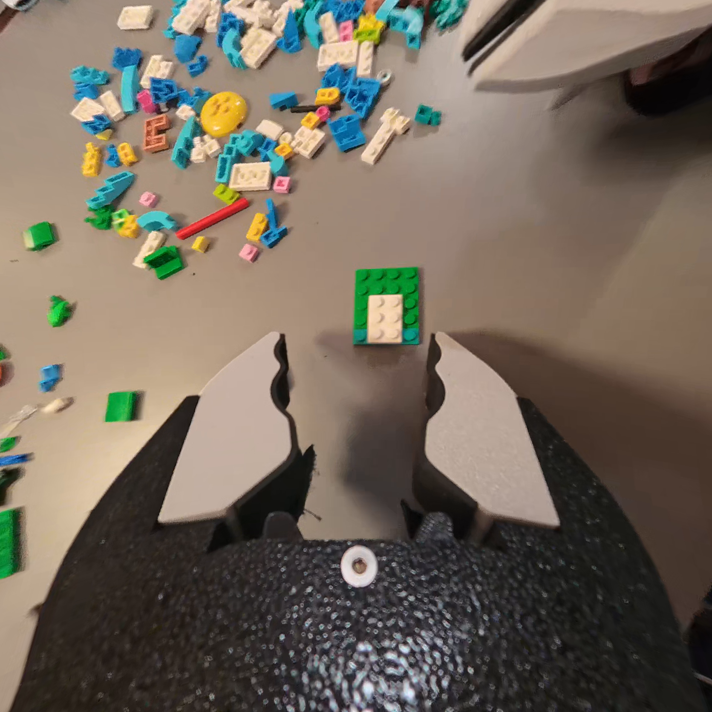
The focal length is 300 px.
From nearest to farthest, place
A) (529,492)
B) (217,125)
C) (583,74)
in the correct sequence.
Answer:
(529,492) → (583,74) → (217,125)

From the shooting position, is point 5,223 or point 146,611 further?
point 5,223

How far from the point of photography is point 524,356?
0.464 ft

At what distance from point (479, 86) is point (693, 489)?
0.17 meters

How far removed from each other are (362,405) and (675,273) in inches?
6.09

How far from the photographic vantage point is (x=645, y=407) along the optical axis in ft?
0.42

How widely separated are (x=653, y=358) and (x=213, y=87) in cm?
29.9

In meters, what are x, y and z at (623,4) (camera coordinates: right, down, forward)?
(0.064, -0.084, 0.073)

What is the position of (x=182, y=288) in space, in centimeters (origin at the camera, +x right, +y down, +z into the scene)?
(-10.2, -4.0, 17.8)

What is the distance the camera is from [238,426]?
0.08 meters

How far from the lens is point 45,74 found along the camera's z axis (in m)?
0.24

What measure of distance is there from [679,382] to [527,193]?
110 mm

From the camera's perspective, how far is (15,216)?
21.1 cm

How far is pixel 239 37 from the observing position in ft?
0.68

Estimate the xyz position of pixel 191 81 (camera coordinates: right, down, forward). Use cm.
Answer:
(-11.4, -19.0, 20.9)

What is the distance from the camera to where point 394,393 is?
14.8cm

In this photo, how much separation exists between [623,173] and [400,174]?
0.361ft

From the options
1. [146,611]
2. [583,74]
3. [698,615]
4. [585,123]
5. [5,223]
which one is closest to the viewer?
[146,611]

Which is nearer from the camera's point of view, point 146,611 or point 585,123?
point 146,611

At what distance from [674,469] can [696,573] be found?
0.123ft

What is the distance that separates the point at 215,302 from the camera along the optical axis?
0.567 ft

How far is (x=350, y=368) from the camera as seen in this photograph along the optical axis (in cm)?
15.3

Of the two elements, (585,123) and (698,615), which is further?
(585,123)
